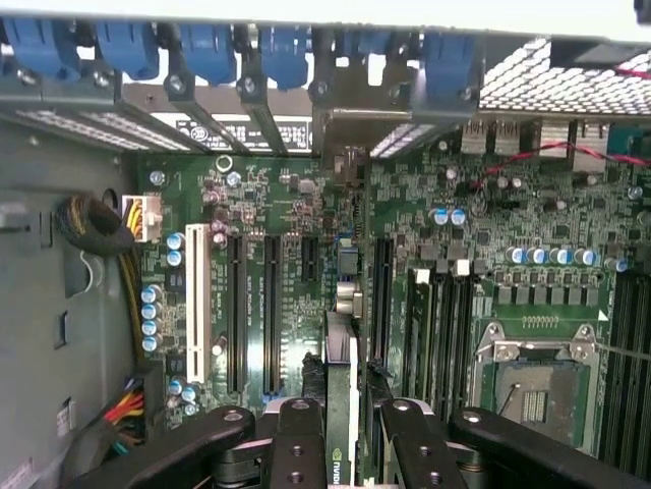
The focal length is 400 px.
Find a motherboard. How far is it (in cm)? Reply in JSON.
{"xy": [478, 260], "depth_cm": 21.0}
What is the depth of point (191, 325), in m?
0.215
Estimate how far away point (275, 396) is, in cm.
22.6
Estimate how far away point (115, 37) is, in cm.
9.6
